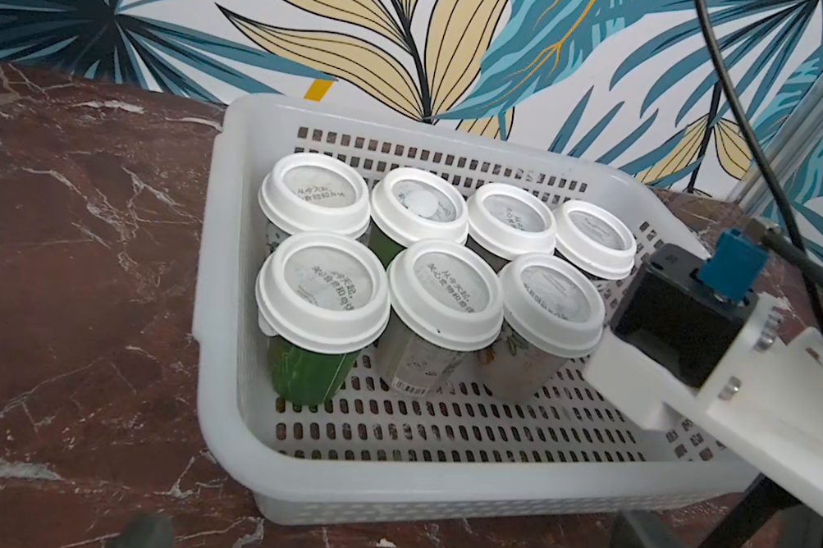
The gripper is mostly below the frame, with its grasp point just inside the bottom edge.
Does the yogurt cup @ 322,290 lie left or right of the jaws? left
Depth to the pale grey-white perforated plastic basket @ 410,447, please. Measure in mm. Leave out the unit. 328
Give the depth of the yogurt cup @ 322,290 relative to the camera. Measure in mm. Leave out the unit. 297
Find the left/right offset of the pale grey-white perforated plastic basket relative to the tips of the gripper. Measure in mm. Leave out the unit. Positive means right. +12
